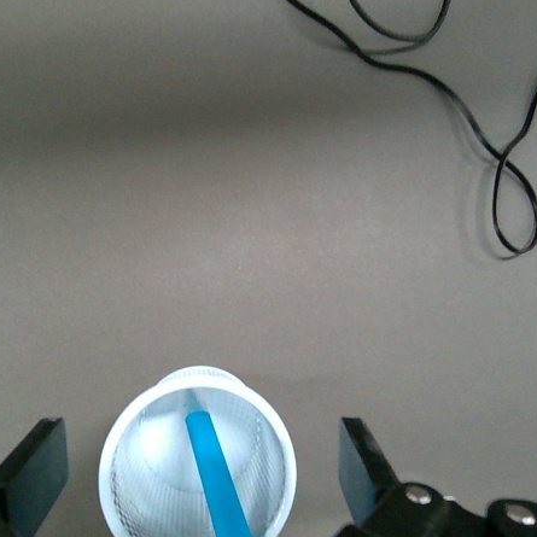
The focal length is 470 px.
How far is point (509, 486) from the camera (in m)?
0.314
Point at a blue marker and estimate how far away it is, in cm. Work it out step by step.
Position in the image: (221, 483)
Endpoints: (204, 491), (233, 481)
Span in the image = √((233 − 204)² + (491 − 481)²) = 31 px
True span ≈ 1.4 cm
Distance = focal length × true span / span in the image = 470 × 1.4 / 31 = 21.2 cm
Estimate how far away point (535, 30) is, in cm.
37.1
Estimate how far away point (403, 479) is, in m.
0.309
